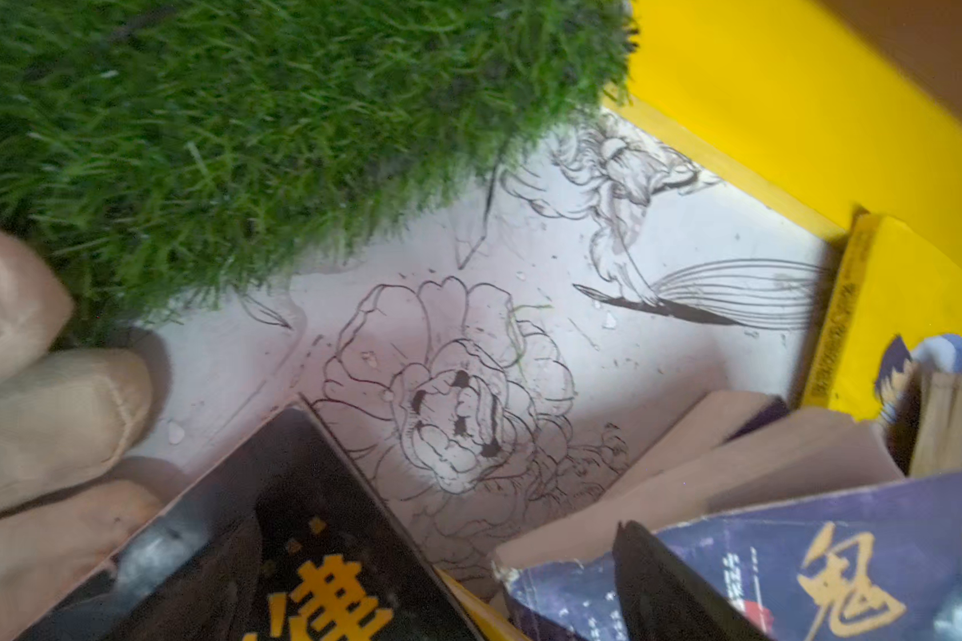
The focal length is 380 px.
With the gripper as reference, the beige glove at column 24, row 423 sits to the left.
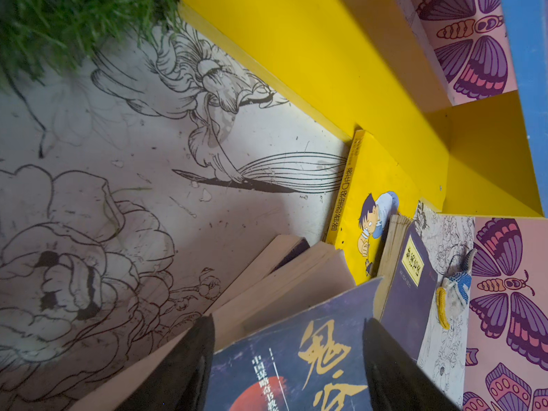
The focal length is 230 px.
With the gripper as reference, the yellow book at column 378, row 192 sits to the right.
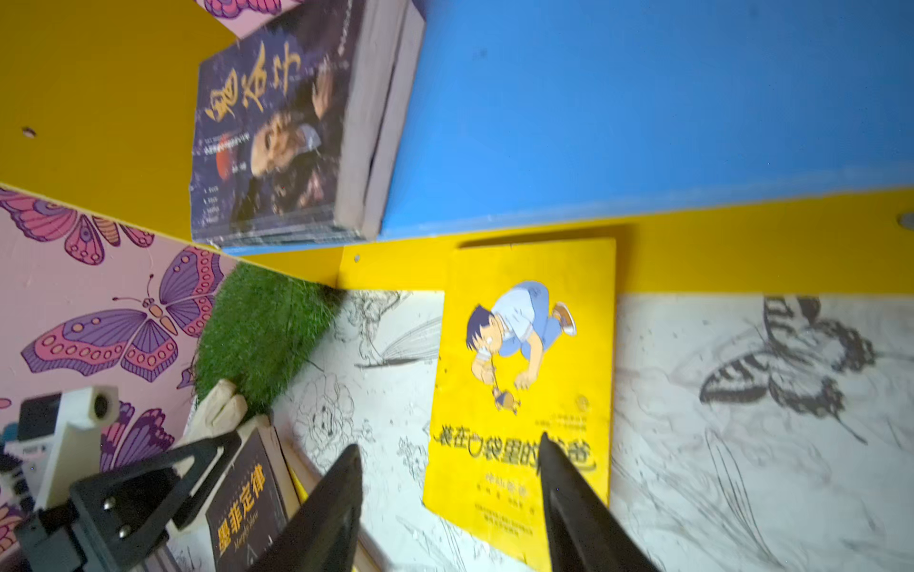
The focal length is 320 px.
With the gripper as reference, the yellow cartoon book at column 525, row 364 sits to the right.
